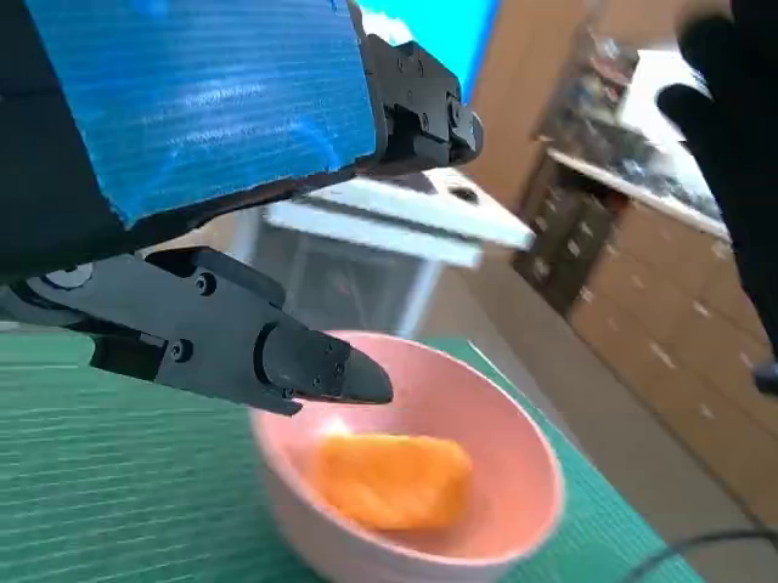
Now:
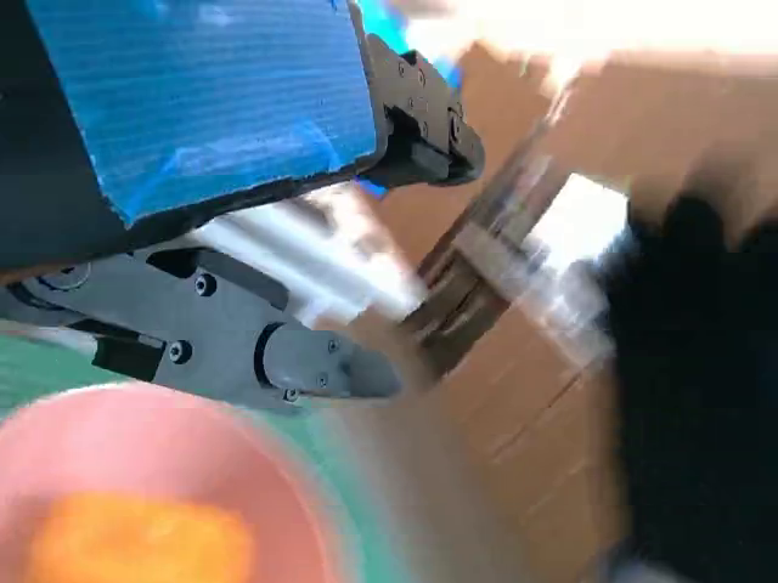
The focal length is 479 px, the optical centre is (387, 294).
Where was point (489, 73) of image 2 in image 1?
out of view
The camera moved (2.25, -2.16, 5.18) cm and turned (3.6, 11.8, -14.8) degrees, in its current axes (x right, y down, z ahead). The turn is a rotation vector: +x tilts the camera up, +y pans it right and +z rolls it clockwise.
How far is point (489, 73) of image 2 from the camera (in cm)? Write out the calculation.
Same point in image 1: out of view, so can't triangulate
Depth by eye ≈ 290.6 cm
